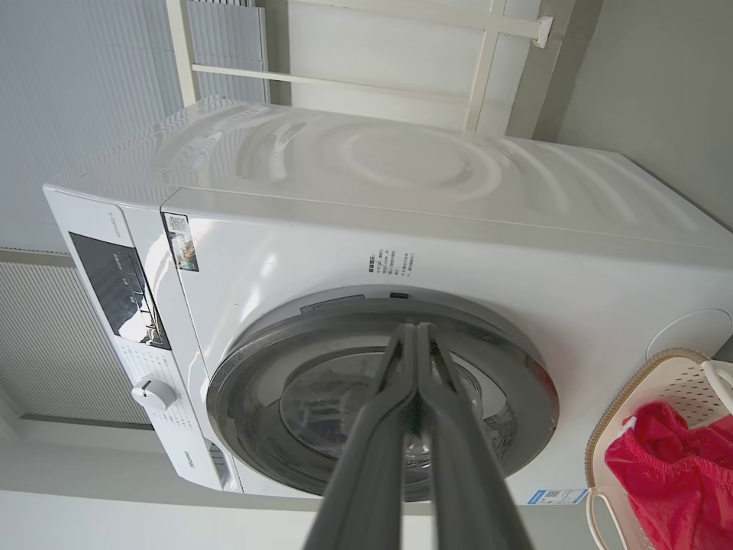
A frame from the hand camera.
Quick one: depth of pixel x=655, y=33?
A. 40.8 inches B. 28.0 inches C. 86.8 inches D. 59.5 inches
B.
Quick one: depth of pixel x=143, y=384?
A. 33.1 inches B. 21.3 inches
B.
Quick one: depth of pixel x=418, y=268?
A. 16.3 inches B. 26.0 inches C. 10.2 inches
A.
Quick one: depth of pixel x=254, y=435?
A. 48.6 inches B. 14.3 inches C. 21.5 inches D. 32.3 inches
C.
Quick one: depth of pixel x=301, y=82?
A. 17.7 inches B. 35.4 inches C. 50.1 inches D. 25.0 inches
C.
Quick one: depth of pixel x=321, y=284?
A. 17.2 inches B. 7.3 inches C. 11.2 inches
A.
